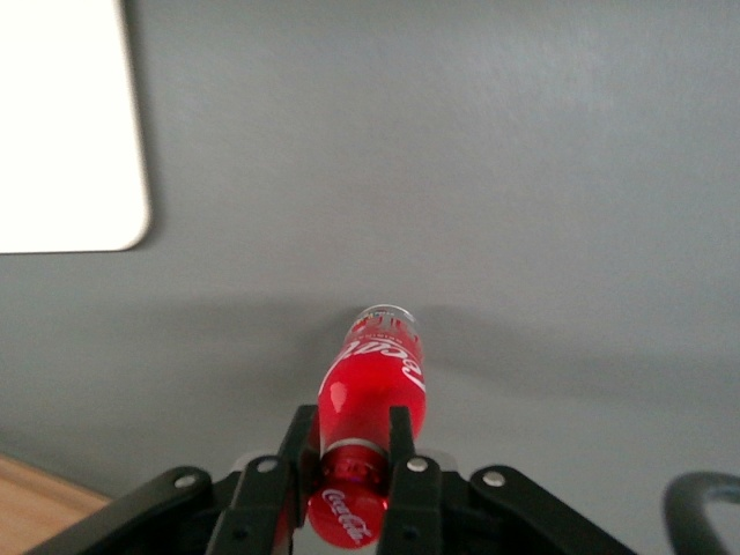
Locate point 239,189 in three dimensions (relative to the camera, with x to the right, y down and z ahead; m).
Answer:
(-0.110, -0.072, 0.362)

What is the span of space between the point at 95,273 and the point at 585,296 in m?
0.415

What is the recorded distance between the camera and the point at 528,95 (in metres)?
0.328

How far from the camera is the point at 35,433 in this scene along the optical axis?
1.397ft

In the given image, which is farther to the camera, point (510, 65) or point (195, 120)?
point (195, 120)

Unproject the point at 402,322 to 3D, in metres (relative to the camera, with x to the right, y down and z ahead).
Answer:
(0.019, 0.030, 0.304)

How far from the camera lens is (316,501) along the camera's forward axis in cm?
12.8

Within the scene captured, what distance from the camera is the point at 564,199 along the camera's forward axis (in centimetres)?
34.0

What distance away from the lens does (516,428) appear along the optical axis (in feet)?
1.246

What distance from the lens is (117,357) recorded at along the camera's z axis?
402 millimetres

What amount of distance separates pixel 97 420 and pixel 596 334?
1.486 feet

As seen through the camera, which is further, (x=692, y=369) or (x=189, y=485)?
(x=692, y=369)

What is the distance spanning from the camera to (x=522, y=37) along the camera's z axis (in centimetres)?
32.1

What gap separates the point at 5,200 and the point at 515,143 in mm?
429

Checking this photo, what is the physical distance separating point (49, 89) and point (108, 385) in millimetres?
259

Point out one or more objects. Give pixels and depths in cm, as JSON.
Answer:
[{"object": "bottle", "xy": [372, 387], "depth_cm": 18.5}, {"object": "tray", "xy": [69, 127], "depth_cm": 36.4}]

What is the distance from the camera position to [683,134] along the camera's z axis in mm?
323

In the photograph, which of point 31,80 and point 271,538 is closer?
point 271,538
